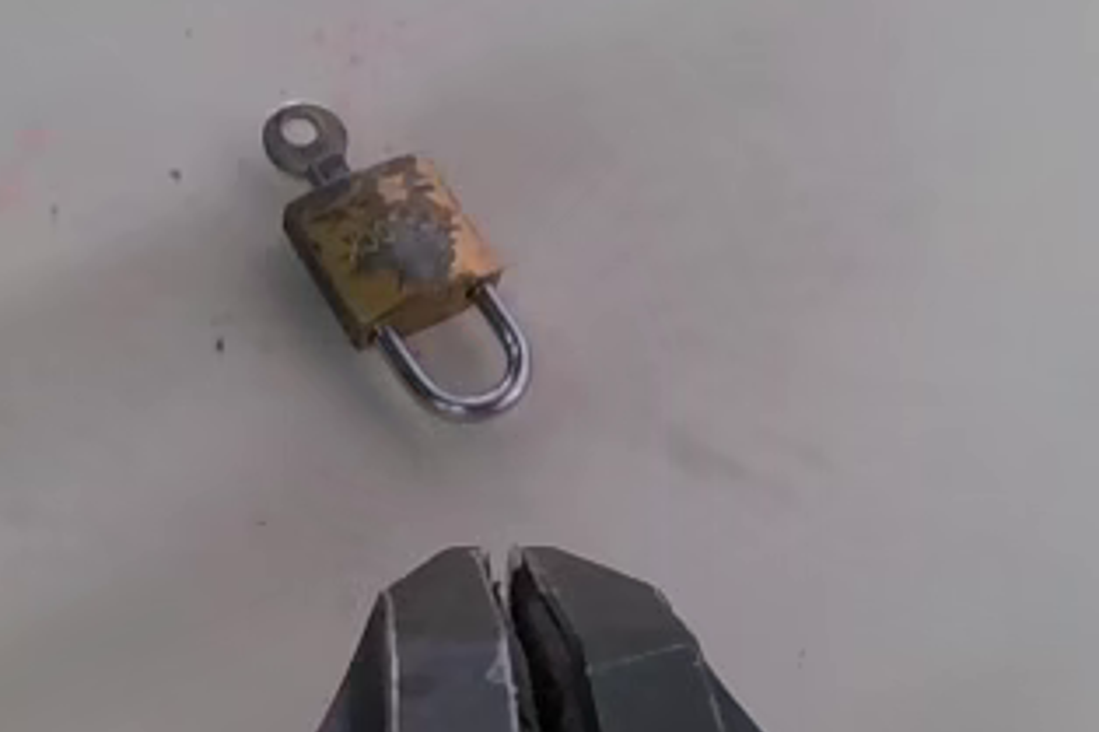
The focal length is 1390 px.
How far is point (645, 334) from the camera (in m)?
0.20
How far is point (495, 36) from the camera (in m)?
0.21
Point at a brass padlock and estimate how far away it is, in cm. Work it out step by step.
Position in the image: (393, 257)
Endpoints: (329, 302), (463, 212)
Span in the image = √((463 − 329)² + (302 − 212)²) = 161 px
Actual span ≈ 2.3 cm
Distance from the camera = focal length × actual span ÷ span in the image = 1390 × 2.3 ÷ 161 = 19.9 cm
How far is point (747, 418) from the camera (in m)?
0.20
